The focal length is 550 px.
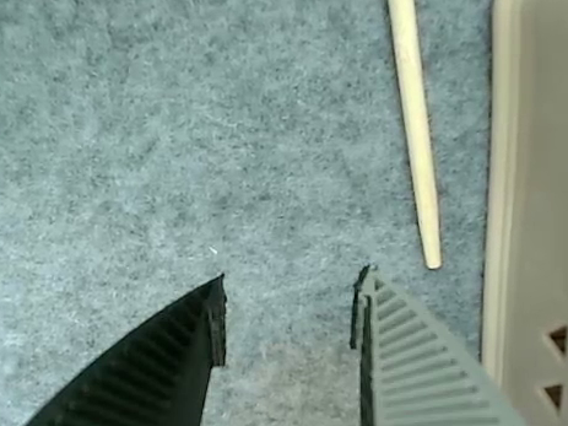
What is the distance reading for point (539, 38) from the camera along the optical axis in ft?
0.408

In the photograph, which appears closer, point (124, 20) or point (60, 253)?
point (124, 20)

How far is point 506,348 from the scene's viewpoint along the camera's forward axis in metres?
0.156

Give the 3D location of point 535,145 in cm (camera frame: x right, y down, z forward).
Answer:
(5.8, -1.6, 13.2)

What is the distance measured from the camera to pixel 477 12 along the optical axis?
0.435 feet

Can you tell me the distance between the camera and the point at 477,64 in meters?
0.137

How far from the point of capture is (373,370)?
0.098m

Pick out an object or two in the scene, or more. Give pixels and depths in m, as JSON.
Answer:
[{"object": "loose chopstick", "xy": [410, 100], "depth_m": 0.138}]

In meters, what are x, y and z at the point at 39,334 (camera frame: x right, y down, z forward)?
(-0.072, 0.036, 0.162)

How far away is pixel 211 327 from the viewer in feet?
0.401

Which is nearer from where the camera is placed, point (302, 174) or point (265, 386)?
point (302, 174)

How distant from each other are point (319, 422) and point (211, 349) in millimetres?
70

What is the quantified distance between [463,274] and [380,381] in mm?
73

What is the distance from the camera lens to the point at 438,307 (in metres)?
0.162

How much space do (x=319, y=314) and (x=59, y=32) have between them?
0.333 ft

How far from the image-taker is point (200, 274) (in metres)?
0.155

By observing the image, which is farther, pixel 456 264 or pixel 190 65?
pixel 456 264

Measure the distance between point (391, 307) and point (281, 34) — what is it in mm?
68
